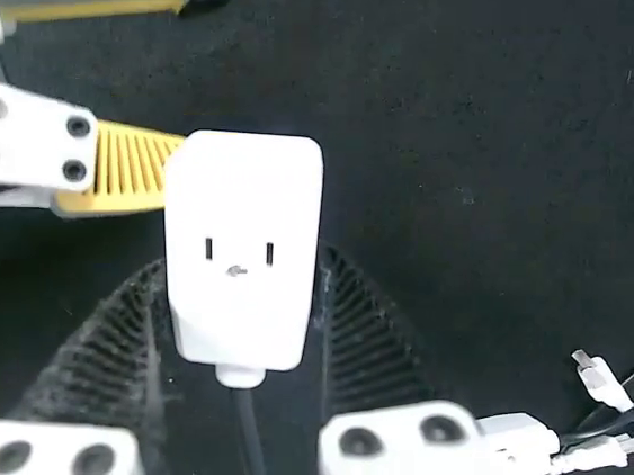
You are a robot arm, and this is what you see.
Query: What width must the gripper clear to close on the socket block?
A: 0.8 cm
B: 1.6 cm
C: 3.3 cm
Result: C
